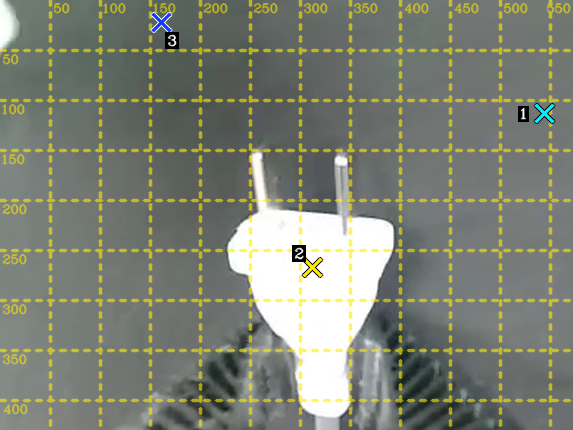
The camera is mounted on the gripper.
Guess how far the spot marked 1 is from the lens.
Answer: 9.8 cm
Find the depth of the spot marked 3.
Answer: 11.0 cm
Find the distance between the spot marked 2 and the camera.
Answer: 10.7 cm
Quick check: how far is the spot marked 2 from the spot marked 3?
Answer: 4.5 cm
